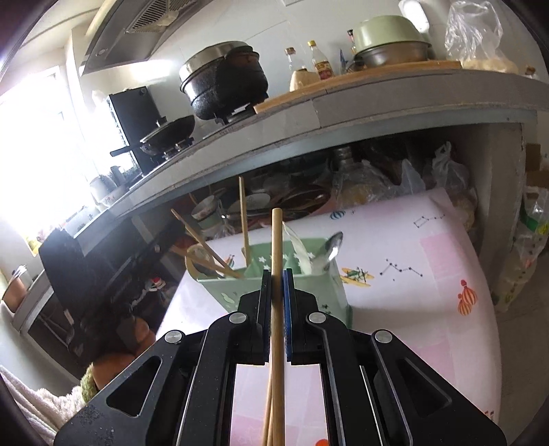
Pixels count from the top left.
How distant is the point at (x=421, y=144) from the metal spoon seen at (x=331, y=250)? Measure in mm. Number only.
703
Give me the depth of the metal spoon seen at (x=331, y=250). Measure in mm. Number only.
194
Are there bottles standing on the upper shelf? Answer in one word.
Yes
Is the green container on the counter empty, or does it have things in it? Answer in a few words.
It has things in it
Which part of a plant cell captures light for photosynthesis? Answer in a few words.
The chloroplast
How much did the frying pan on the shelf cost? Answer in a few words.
Can't tell from the photo
